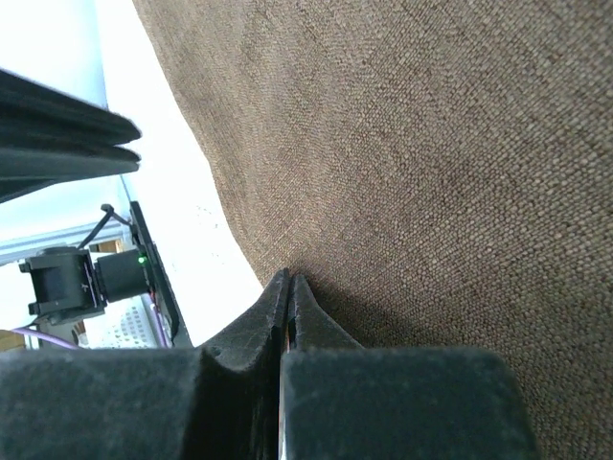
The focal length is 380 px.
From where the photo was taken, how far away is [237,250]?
21.1 cm

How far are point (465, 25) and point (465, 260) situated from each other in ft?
0.158

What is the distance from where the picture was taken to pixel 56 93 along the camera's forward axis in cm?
10.4

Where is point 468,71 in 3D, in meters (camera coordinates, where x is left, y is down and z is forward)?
(-0.031, -0.032, 0.073)

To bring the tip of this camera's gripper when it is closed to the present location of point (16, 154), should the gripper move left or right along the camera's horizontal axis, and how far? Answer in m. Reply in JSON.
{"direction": "left", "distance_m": 0.070}

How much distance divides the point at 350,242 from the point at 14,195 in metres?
0.110

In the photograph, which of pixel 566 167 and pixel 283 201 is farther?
pixel 283 201

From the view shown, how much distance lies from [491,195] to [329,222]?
5.9 cm

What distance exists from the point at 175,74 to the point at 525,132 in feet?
0.667

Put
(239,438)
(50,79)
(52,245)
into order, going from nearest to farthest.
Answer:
(239,438) < (50,79) < (52,245)

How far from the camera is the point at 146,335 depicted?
70.5cm

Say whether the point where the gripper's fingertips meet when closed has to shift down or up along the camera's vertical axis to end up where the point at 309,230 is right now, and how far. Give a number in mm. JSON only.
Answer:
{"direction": "up", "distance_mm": 20}

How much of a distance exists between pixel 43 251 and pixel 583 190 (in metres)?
0.510

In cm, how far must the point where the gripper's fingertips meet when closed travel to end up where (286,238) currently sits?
1.8

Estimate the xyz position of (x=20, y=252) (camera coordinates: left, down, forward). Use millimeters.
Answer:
(546, 37, 701)

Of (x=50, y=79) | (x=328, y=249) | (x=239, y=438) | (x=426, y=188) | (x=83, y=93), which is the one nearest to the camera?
(x=239, y=438)

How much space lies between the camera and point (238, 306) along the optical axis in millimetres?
231

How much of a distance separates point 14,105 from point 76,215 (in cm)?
75.6

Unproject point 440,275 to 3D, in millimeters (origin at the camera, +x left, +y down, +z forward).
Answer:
(-32, 11, 92)

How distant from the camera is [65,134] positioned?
119 millimetres

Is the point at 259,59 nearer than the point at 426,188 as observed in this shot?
No

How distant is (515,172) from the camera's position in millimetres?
71

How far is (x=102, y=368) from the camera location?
0.105 feet

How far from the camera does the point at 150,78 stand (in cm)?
29.1

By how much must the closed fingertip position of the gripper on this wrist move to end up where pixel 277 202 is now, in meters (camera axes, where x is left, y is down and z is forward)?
(0.007, -0.032, 0.003)

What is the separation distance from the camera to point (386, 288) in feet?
0.361

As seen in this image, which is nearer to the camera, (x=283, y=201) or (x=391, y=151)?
(x=391, y=151)
